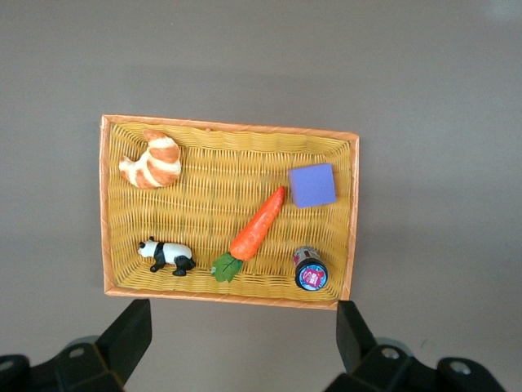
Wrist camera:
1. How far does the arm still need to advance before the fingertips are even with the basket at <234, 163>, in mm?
roughly 387 mm
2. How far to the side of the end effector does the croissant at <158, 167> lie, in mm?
left by 154 mm
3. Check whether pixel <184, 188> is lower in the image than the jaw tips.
no
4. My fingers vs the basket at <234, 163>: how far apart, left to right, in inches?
left by 1.6 in
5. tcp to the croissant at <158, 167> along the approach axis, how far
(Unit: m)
roughly 0.336 m
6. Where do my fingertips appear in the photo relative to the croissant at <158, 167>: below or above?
below
